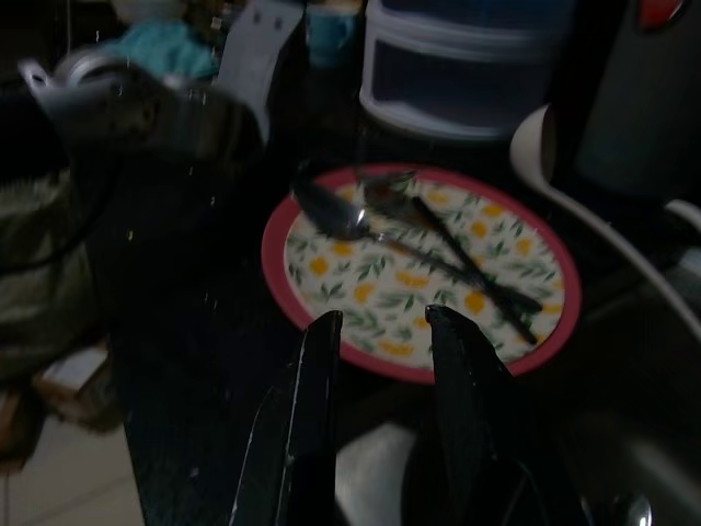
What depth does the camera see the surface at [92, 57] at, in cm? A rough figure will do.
It's about 25cm away.
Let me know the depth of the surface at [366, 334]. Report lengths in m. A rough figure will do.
Close to 0.25m.
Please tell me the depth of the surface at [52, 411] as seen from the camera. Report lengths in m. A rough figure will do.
That's 0.96m.
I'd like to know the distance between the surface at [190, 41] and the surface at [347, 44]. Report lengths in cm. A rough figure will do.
About 25cm, straight-line.
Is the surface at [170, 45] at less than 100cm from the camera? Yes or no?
yes
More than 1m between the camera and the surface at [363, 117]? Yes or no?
no
